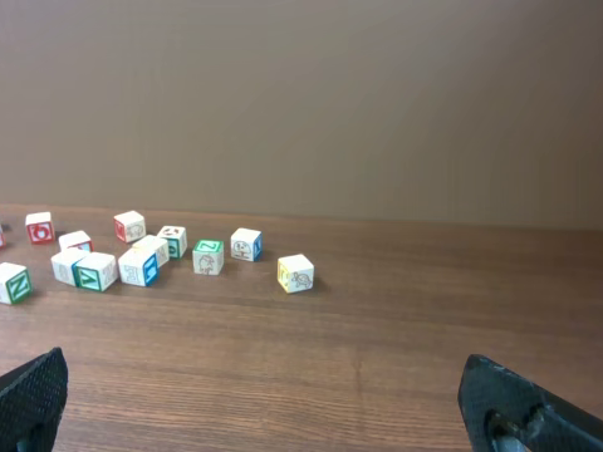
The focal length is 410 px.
Between point (191, 329) and point (269, 176), the one that lies farther from the camera is point (269, 176).
Along the camera's viewing axis, point (5, 108) is 55.6 cm out.
The range from the camera to point (253, 53) is 53.6 cm.
Seen from the camera, point (333, 163) lies at a depth of 60.7 cm.
In camera coordinates, point (385, 151) has a depth of 60.0 cm.
From the viewpoint of this photo, point (519, 167) is 61.6 cm away.
